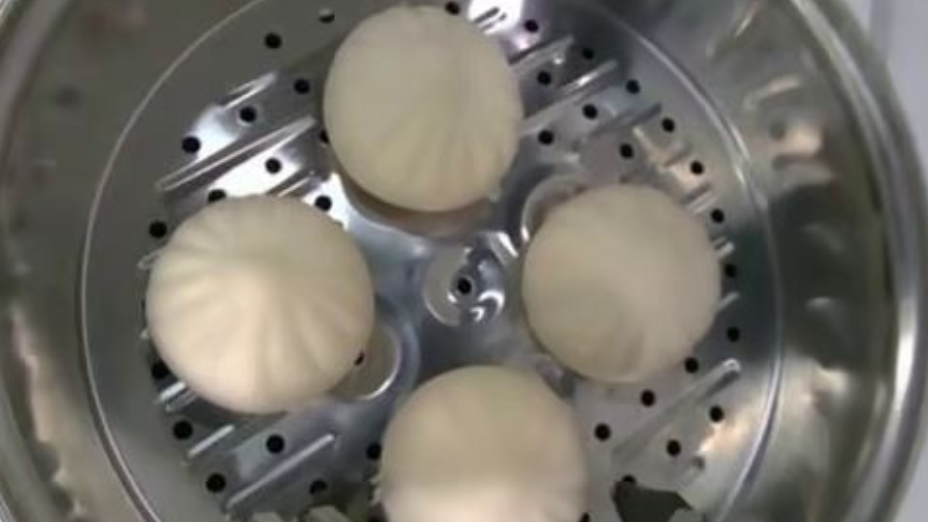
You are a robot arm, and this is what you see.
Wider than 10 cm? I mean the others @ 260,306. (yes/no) No.
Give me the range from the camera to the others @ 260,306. Around 19.8 cm.
